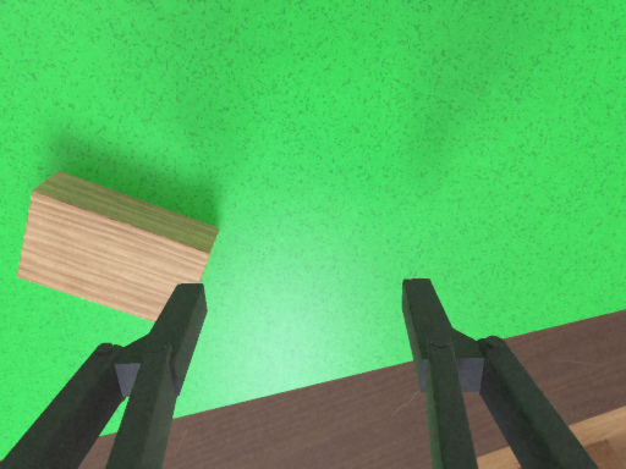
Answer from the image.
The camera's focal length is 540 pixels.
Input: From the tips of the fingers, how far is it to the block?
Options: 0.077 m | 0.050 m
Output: 0.077 m
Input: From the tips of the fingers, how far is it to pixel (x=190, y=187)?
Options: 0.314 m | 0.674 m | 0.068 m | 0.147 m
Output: 0.068 m
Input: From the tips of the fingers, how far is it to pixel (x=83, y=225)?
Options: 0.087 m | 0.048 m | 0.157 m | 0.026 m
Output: 0.087 m
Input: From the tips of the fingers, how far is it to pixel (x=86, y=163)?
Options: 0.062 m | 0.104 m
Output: 0.104 m
